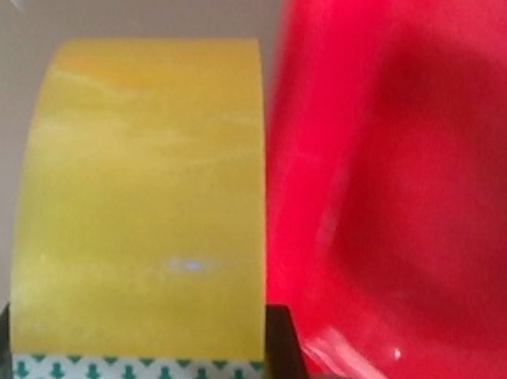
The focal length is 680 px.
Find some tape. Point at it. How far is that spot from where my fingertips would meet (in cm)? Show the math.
Where the fingertips would meet: pixel (152, 339), depth: about 16.4 cm
Tape: pixel (140, 240), depth: about 13.1 cm
Ahead = object depth - fingertip depth = 13.1 - 16.4 = -3.3 cm
Right of the fingertips: about 0.0 cm
Down from the fingertips: about -3.1 cm
Distance = sqrt(ahead^2 + right^2 + down^2) = sqrt((-3.3)^2 + 0.0^2 + (-3.1)^2) = 4.5 cm
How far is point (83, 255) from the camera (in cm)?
13.1
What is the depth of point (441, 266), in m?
0.251
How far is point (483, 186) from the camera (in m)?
0.229
